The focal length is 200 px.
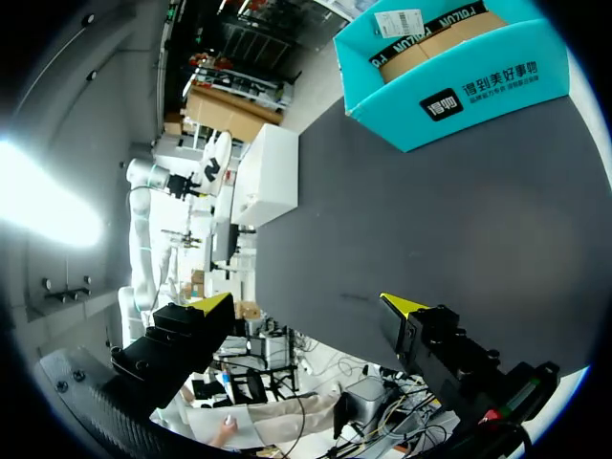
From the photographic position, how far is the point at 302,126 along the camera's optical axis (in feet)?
8.137

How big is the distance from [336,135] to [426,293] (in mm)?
469

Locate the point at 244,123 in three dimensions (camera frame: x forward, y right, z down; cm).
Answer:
(313.6, -109.3, -177.8)

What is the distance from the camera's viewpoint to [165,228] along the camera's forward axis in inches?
151.93

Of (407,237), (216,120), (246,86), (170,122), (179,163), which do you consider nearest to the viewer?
(407,237)

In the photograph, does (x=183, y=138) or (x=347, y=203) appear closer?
(x=347, y=203)

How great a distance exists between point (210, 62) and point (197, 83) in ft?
1.693

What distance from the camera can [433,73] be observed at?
0.500 feet

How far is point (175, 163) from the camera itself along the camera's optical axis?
4171 mm

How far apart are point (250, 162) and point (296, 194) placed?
1.154 feet

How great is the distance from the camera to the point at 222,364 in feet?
5.641

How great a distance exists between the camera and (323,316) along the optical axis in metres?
0.483

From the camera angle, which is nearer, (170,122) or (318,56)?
(318,56)

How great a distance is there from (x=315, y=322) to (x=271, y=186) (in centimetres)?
42.7

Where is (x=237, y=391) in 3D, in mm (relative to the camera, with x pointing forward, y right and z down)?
(1445, -697, 1692)

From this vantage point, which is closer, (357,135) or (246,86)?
(357,135)

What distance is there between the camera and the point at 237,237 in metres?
1.774

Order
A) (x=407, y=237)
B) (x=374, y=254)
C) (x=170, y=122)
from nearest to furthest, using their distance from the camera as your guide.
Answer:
(x=407, y=237)
(x=374, y=254)
(x=170, y=122)

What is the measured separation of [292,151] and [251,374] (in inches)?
78.33

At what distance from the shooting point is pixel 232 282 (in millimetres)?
3751

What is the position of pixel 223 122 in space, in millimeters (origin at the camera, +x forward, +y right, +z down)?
(3117, -1505, -1847)

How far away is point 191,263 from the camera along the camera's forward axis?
3920 mm

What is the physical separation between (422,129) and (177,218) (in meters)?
4.920
